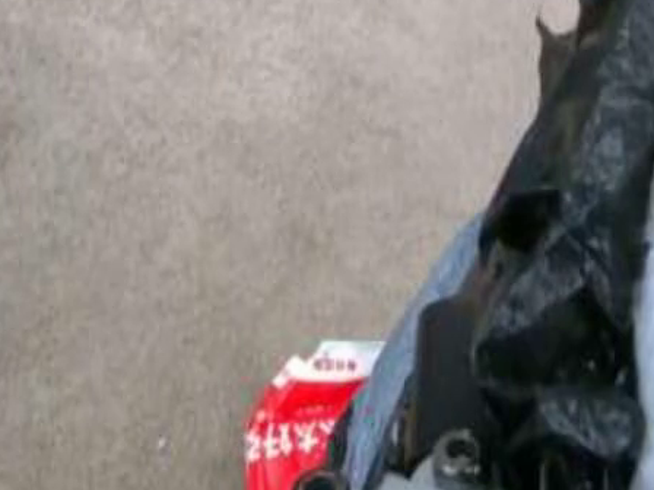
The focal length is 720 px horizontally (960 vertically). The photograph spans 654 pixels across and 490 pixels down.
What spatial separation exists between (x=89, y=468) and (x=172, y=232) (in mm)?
172

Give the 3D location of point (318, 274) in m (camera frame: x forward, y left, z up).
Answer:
(0.638, 0.004, -0.019)

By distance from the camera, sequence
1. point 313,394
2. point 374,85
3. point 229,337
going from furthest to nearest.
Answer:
point 374,85 > point 229,337 > point 313,394

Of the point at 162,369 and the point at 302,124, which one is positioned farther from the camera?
the point at 302,124

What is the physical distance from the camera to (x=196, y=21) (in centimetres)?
78.3

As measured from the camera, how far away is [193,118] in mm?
707

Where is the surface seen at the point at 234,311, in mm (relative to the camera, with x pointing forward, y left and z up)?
(602, 71, -40)

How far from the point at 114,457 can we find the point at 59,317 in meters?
0.10

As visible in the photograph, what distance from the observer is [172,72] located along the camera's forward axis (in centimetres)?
73.6

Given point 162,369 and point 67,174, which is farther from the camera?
point 67,174

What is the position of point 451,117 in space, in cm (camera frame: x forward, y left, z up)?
(79.3, -14.0, 10.7)

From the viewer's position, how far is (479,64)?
85.5 centimetres

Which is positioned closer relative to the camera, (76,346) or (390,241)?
(76,346)

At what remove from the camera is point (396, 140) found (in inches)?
29.60

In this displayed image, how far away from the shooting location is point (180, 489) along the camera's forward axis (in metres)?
0.52

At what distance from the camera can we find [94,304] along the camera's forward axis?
0.58 m

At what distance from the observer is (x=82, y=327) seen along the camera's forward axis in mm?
569

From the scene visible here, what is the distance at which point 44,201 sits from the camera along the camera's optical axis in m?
0.62

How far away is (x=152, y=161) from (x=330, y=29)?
25.3 centimetres

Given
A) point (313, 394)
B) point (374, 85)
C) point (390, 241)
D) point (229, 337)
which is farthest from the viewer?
point (374, 85)

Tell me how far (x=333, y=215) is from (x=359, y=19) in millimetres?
244

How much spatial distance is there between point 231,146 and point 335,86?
0.14 meters

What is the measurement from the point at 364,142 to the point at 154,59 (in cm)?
20.8
